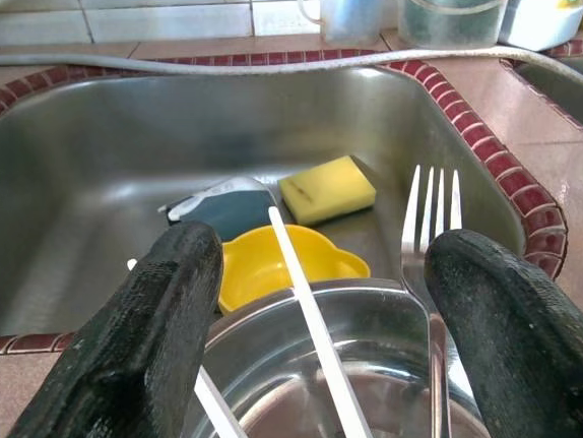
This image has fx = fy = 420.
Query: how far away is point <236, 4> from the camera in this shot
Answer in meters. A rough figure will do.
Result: around 0.46 meters
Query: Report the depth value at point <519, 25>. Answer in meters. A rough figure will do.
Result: around 0.40 meters
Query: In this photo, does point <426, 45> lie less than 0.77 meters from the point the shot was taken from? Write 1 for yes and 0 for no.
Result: 1
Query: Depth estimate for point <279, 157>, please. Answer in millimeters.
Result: around 483 millimeters
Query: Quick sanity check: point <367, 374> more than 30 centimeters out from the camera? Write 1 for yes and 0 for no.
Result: 0
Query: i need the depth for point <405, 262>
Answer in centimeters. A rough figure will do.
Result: around 16 centimeters
